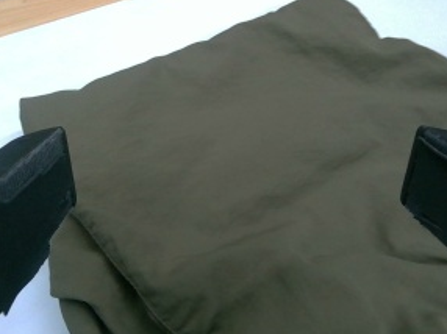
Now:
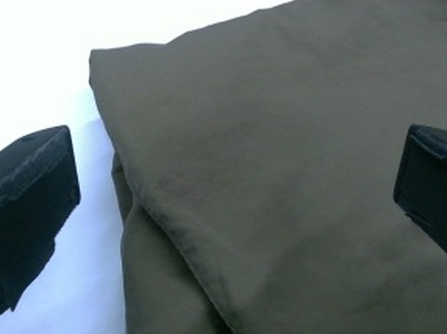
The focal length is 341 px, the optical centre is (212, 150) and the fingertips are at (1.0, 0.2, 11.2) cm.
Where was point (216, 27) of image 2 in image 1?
[121, 73]
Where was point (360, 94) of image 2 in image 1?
[233, 112]
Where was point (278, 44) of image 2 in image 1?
[170, 82]
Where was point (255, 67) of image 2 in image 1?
[150, 100]
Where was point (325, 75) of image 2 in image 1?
[207, 101]
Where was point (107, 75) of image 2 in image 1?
[32, 116]
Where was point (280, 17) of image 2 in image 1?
[171, 62]
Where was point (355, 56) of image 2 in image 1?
[230, 85]
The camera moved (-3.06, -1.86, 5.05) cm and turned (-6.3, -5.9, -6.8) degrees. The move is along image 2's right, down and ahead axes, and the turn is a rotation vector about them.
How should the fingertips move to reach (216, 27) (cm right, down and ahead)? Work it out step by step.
Same point in image 1: (121, 73)
Lens distortion: small
Without the rotation = (121, 73) rotated by (6.3, 5.9, 6.8) degrees = (167, 26)
Shift in x = 167 − 216 = -49 px
Pixels from centre = 167 − 212 = -45 px
Depth = (focal length × move right − pixels from centre × move ahead) / shift = (341 × (-3.06) − (-45) × 5.05) / (-49) = (-1043.46 − (-227.25)) / (-49) = -816.21 / (-49) = 16.7 cm
Right of the camera = (x − centre x) × depth / focal length = (216 − 212) × 16.7 / 341 = 0.2 cm
Down from the camera = (y − centre y) × depth / focal length = (27 − 150) × 16.7 / 341 = -6.0 cm
From the fingertips = (right, down, depth) − fingertips = (0.2, -6.0, 16.7) − (1.0, 0.2, 11.2) = (-0.8, -6.2, 5.5) cm
Would closing now pinch that exact spot? no
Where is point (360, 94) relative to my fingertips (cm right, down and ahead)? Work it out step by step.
Same point in image 1: (233, 112)
Lens distortion: small
Without the rotation = (233, 112) rotated by (6.3, 5.9, 6.8) degrees = (276, 78)
Shift in x = 276 − 360 = -84 px
Pixels from centre = 276 − 212 = 64 px
Depth = (focal length × move right − pixels from centre × move ahead) / shift = (341 × (-3.06) − 64 × 5.05) / (-84) = (-1043.46 − 323.2) / (-84) = -1366.66 / (-84) = 16.3 cm
Right of the camera = (x − centre x) × depth / focal length = (360 − 212) × 16.3 / 341 = 7.1 cm
Down from the camera = (y − centre y) × depth / focal length = (94 − 150) × 16.3 / 341 = -2.7 cm
From the fingertips = (right, down, depth) − fingertips = (7.1, -2.7, 16.3) − (1.0, 0.2, 11.2) = (6.1, -2.9, 5.1) cm
Would closing now pinch that exact spot? no
